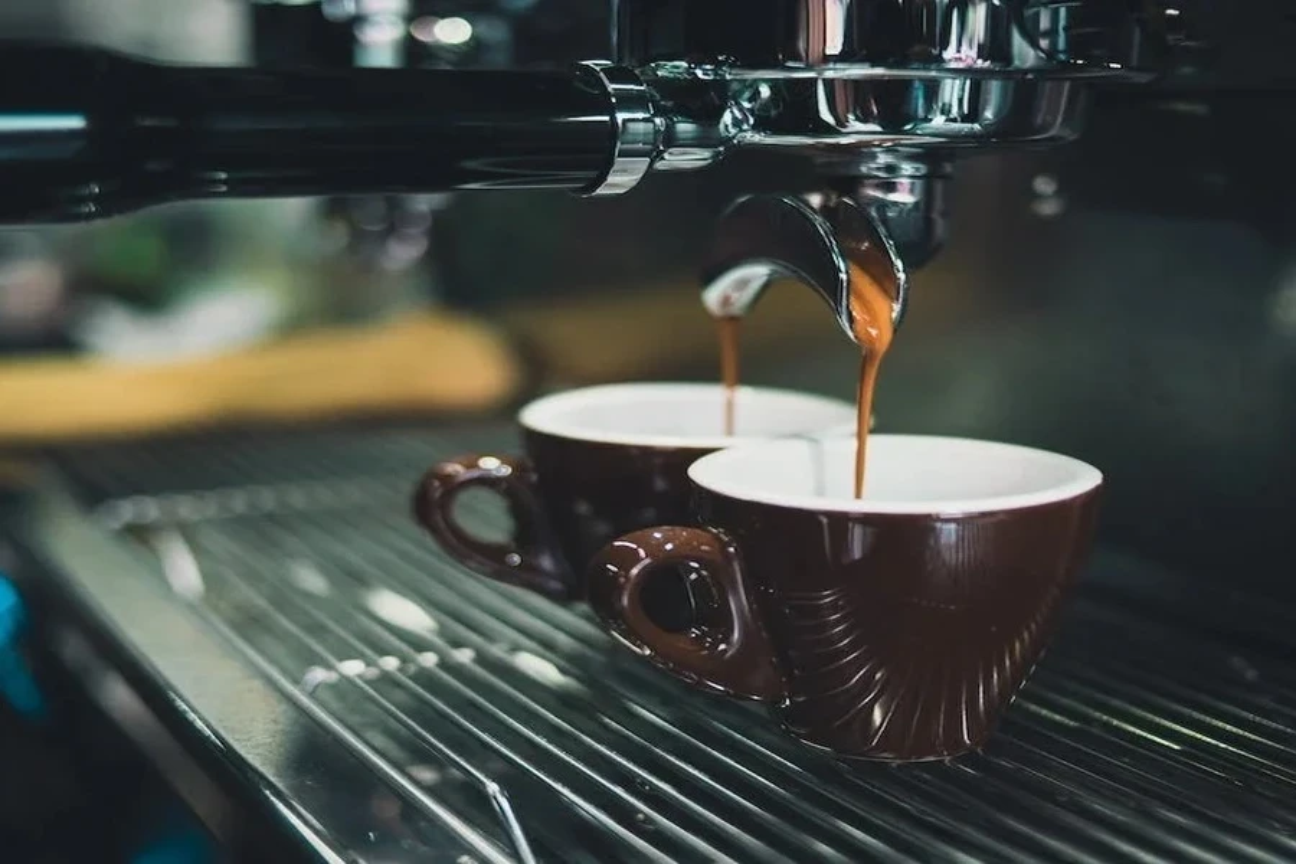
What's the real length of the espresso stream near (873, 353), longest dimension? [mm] Approx. 36 mm.
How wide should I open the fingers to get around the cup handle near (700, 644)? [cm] Approx. 2.2 cm.
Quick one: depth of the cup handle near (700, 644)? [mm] Approx. 373 mm.
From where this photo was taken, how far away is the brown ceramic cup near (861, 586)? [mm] Approx. 357 mm.
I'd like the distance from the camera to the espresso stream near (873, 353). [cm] Approx. 37.7 cm.
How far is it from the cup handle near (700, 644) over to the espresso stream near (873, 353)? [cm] Approx. 5.5 cm.
